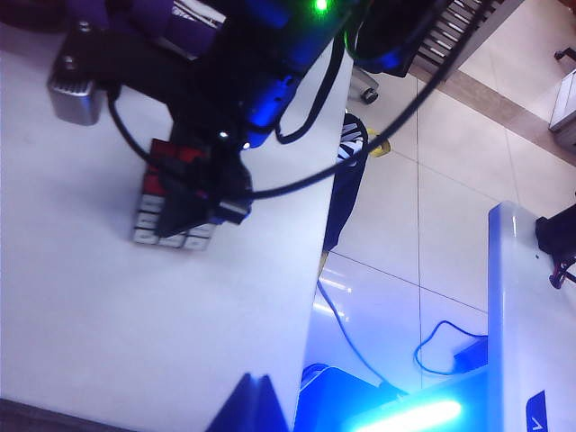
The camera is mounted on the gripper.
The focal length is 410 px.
Operator: camera to the spot at pixel (518,171) distance pls
Robot: 2.16 m
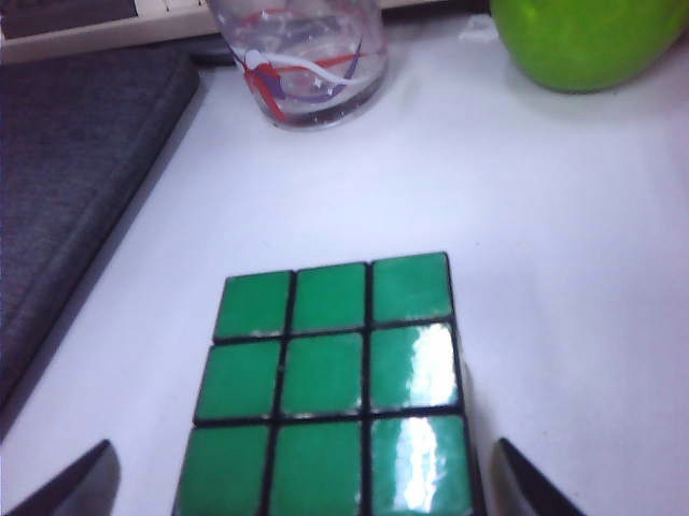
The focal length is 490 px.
Operator: camera to the spot at pixel (95,116) distance pls
Robot: 0.27 m
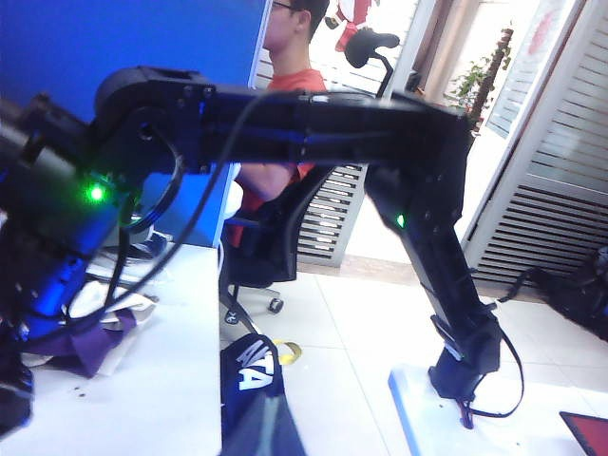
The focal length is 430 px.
Operator: camera to the spot at pixel (147,389) distance pls
Robot: 0.49 m
